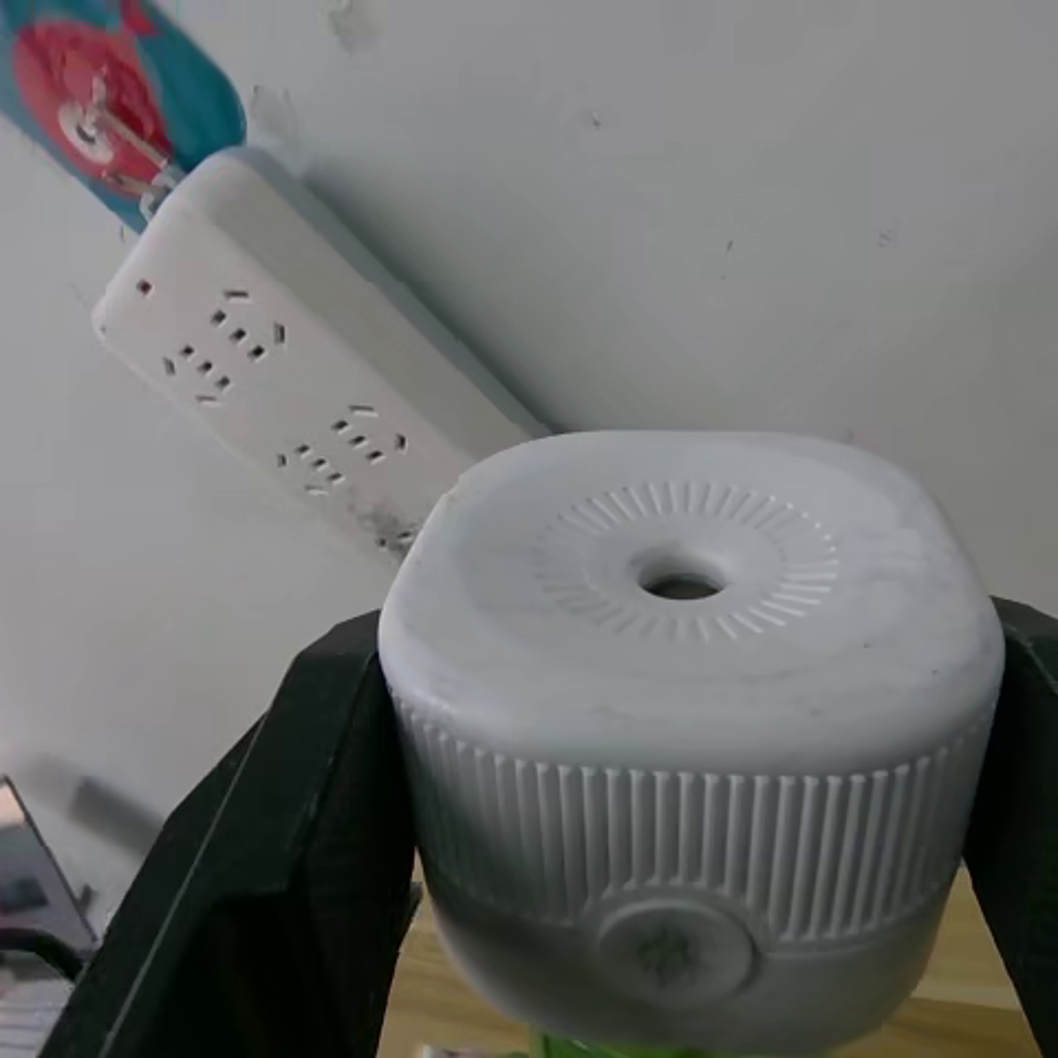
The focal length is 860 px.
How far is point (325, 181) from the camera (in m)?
0.225
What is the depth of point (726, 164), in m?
0.187
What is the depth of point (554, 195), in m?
0.209
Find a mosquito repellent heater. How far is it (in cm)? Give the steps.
Pixel: (695, 662)
Endpoints: (401, 732), (982, 751)
Apparent size = sqrt((982 - 401)**2 + (751 - 732)**2) = 581 px
True size ~ 4.9 cm
Depth = focal length * true size / apparent size = 860 * 4.9 / 581 = 7.3 cm
